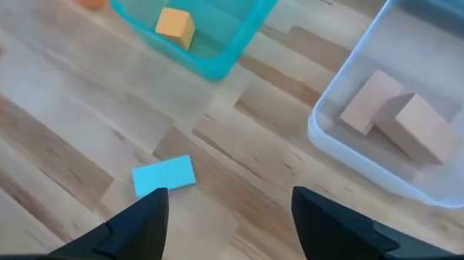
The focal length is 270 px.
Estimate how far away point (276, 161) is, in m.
0.281
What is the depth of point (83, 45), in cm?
33.2
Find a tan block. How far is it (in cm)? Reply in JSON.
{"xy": [407, 120], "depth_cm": 22.9}
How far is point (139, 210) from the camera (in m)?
0.083
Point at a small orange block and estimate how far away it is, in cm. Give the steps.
Position in the image: (175, 28)
Edges: (159, 19), (193, 33)
Size in the image = sqrt((193 - 159)^2 + (33 - 19)^2) = 37 px
Physical size: about 3.9 cm
Distance from the camera = focal length * physical size / size in the image = 270 * 3.9 / 37 = 28.5 cm
